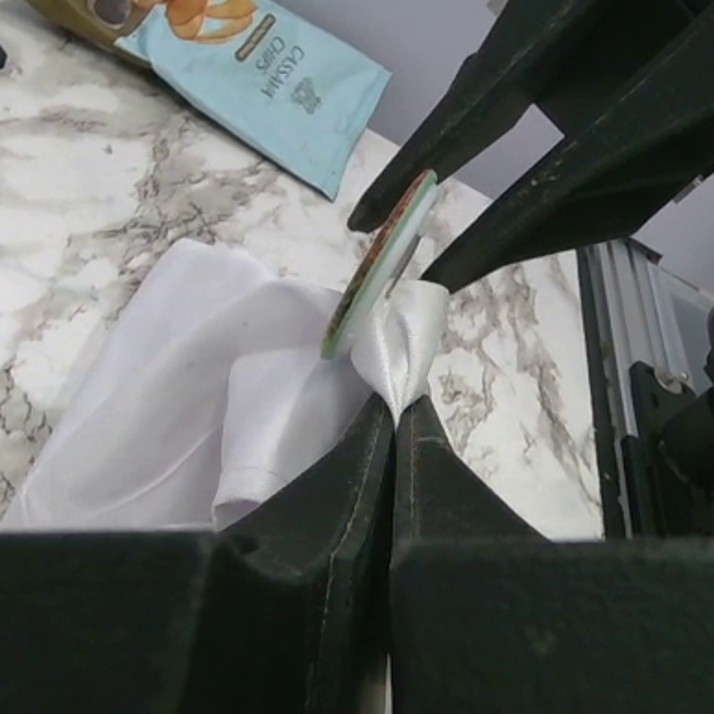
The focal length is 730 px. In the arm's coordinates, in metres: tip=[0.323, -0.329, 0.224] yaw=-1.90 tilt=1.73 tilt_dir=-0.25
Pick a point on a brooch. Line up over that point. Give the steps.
Brooch: pixel (380, 264)
Going straight down, the gripper lands at: (400, 409)
Error right in the image ≈ -0.015 m
Error up in the image ≈ 0.016 m
Image right, in the arm's axes = (cos(yaw), sin(yaw)) = (cos(-1.90), sin(-1.90)) = (-0.323, -0.946)
Image up, in the arm's axes = (-sin(yaw), cos(yaw)) = (0.946, -0.323)
Move = error right * image right + error up * image up = -0.015 * (-0.323, -0.946) + 0.016 * (0.946, -0.323) = (0.020, 0.009) m
Goal = tip + move = (0.323, -0.329) + (0.020, 0.009) = (0.343, -0.320) m
Distance to move = sqrt(0.020^2 + 0.009^2) = 0.022 m
Already lined up (within 0.02 m)? 0.022 >= 0.02, so no
